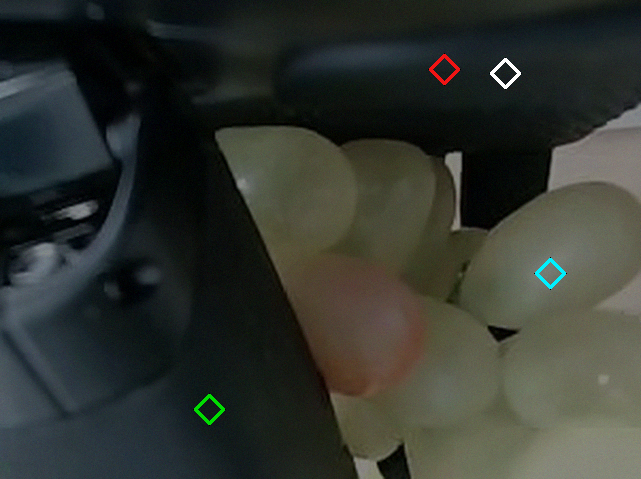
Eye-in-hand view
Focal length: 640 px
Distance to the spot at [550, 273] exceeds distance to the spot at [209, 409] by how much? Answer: Around 42 mm deeper.
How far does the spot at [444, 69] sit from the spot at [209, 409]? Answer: Straight line: 39 mm.
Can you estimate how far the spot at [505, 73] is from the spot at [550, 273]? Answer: Roughly 47 mm.
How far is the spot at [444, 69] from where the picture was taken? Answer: The depth is 64 mm.
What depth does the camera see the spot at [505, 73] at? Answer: Estimated at 64 mm.
